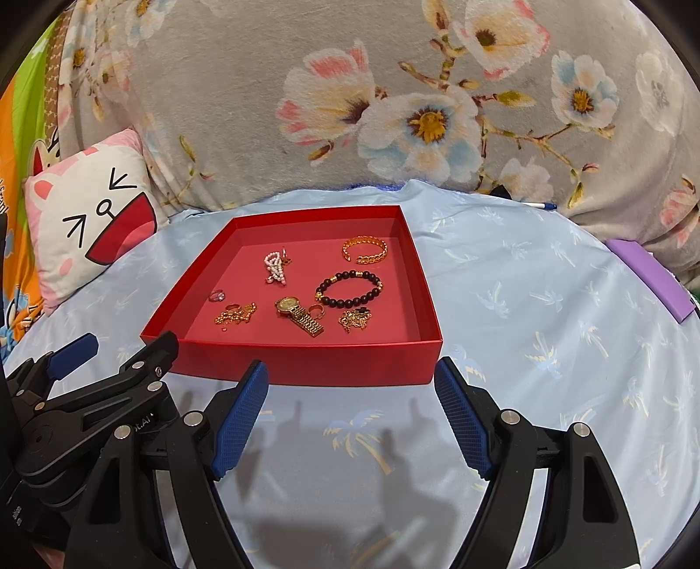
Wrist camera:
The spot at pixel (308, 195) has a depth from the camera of 48.8cm.
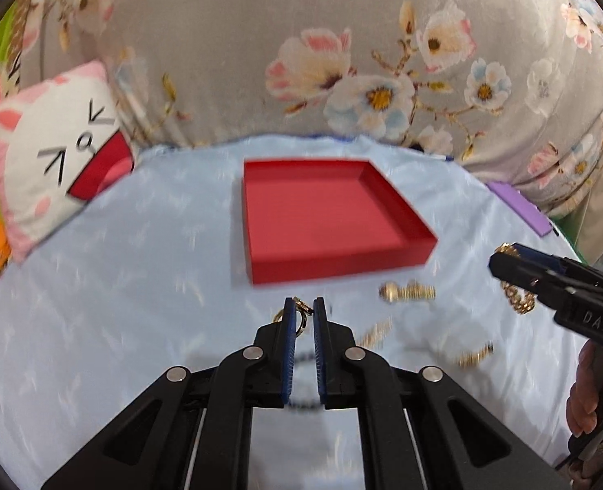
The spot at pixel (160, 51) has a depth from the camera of 34.4cm.
